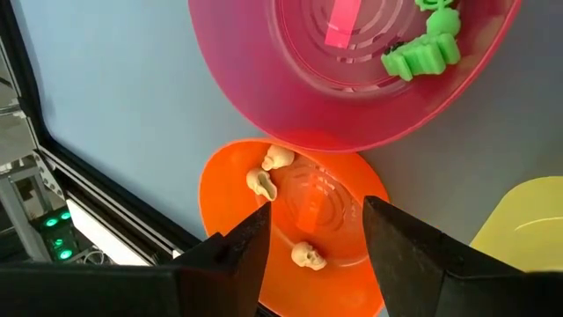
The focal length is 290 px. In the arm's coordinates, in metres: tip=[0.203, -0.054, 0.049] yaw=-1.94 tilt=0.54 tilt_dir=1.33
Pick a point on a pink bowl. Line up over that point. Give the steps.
Pink bowl: pixel (265, 80)
Spot straight below the gripper: (353, 164)
Error right in the image ≈ -0.047 m
Error up in the image ≈ 0.041 m
Image right, in the arm's axes = (cos(yaw), sin(yaw)) = (cos(-1.94), sin(-1.94)) = (-0.361, -0.933)
Image up, in the arm's axes = (-sin(yaw), cos(yaw)) = (0.933, -0.361)
Move = error right × image right + error up × image up = -0.047 × (-0.361, -0.933) + 0.041 × (0.933, -0.361) = (0.055, 0.029) m
New position = tip + move = (0.203, -0.054) + (0.055, 0.029) = (0.258, -0.025) m
Length of the move = √(0.055² + 0.029²) = 0.062 m
Lined up to begin with (within 0.02 m)? 0.062 ≥ 0.02, so no
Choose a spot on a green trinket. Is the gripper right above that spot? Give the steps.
Green trinket: pixel (422, 53)
Spot straight below the gripper: (353, 164)
Error right in the image ≈ 0.026 m
Error up in the image ≈ 0.056 m
Image right, in the arm's axes = (cos(yaw), sin(yaw)) = (cos(-1.94), sin(-1.94)) = (-0.361, -0.933)
Image up, in the arm's axes = (-sin(yaw), cos(yaw)) = (0.933, -0.361)
Move = error right × image right + error up × image up = 0.026 × (-0.361, -0.933) + 0.056 × (0.933, -0.361) = (0.043, -0.044) m
New position = tip + move = (0.203, -0.054) + (0.043, -0.044) = (0.246, -0.098) m
Length of the move = √(0.043² + (-0.044)²) = 0.062 m
Lined up (within 0.02 m)? 0.062 ≥ 0.02, so no
